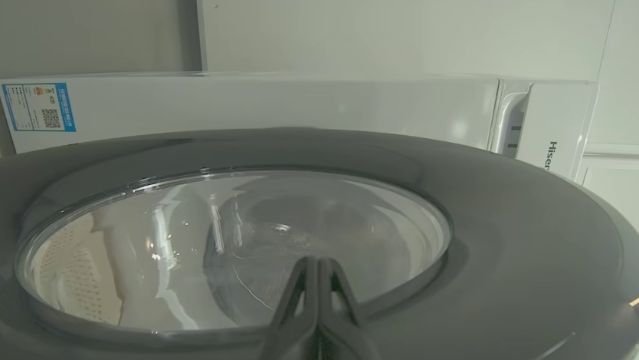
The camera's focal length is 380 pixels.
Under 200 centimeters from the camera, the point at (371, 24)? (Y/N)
Y
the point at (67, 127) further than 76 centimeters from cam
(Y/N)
N
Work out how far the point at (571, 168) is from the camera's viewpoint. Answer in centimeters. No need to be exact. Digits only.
48
